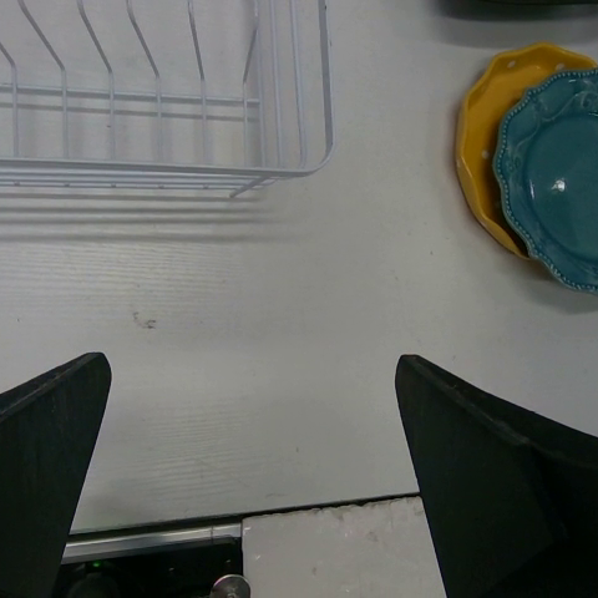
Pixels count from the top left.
Compared with the dish rack @ (198, 96), the jaws are further to the right in the image.
Which way the dish rack @ (198, 96) moves to reach the teal scalloped plate @ (583, 158), left or right in the image: right.
Horizontal move in the image needed to bring the dish rack @ (198, 96) to the orange-yellow dotted plate @ (520, 69): right.
